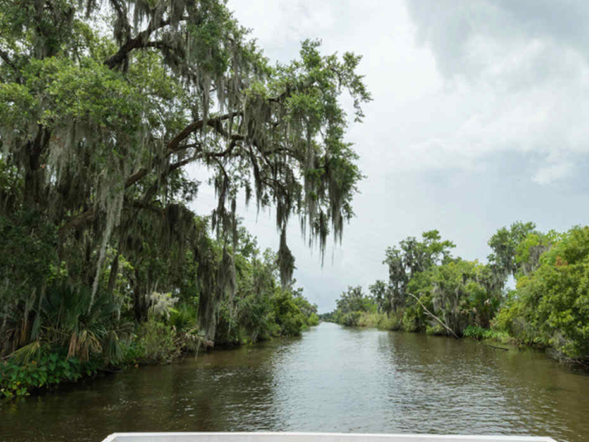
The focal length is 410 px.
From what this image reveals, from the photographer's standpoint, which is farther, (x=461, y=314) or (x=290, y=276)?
(x=461, y=314)

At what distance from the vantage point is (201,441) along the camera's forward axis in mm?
4350

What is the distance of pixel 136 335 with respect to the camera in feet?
59.0

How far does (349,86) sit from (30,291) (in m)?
10.6

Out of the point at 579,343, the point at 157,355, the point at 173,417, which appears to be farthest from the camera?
the point at 157,355

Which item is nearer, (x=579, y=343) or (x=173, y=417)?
(x=173, y=417)

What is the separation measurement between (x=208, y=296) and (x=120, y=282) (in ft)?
19.8

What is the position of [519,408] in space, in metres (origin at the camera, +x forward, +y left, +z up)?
(10.84, -6.31, -5.27)

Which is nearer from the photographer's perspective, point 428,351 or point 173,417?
point 173,417

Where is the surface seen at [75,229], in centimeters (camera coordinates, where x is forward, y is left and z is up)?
(1370, 707, -29)

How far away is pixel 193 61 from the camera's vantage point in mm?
11328

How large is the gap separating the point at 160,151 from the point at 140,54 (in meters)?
4.95

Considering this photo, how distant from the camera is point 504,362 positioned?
2060 cm

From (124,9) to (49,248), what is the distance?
726 cm

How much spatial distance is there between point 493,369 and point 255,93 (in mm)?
16137

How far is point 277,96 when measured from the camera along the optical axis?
39.0 ft

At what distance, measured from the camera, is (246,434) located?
425 centimetres

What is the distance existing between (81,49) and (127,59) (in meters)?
2.06

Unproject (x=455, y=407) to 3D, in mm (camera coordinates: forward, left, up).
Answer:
(11180, -4634, -5344)

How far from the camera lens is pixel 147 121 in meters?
10.9

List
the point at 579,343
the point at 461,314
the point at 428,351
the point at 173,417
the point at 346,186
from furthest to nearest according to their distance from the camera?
the point at 461,314
the point at 428,351
the point at 579,343
the point at 346,186
the point at 173,417

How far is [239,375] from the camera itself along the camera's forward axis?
16.6 metres

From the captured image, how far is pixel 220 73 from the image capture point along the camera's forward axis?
38.0 feet
